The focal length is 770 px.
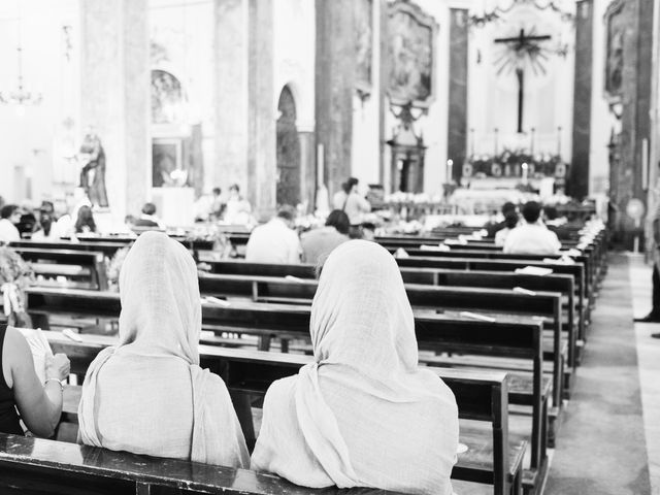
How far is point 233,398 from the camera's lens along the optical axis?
3.06 meters

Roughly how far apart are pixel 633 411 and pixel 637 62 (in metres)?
15.8

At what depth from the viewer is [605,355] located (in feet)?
22.3

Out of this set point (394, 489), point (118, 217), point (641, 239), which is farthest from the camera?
point (641, 239)

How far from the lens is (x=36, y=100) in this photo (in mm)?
16859

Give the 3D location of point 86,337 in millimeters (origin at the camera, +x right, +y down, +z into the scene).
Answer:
(-1080, 400, 3432)

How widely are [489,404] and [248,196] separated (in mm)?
12722

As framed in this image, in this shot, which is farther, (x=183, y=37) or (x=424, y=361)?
(x=183, y=37)

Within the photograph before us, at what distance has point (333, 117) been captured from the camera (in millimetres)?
18203

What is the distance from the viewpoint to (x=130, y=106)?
40.2ft

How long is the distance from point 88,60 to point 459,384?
11080mm

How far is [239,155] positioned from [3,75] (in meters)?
7.90

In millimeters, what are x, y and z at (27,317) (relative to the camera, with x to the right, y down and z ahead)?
(-1754, 403, 4488)

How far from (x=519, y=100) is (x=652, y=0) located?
641cm

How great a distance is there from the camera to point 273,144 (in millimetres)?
15516

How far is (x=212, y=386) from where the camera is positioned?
2.02 meters

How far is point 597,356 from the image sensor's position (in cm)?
675

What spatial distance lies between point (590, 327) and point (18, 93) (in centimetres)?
1325

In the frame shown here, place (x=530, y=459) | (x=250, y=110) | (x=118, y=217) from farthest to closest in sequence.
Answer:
(x=250, y=110)
(x=118, y=217)
(x=530, y=459)

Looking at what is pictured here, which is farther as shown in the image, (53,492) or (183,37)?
(183,37)

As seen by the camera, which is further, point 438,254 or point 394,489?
point 438,254

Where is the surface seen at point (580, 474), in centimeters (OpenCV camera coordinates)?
(126, 114, 390)

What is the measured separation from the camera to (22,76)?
62.3 feet
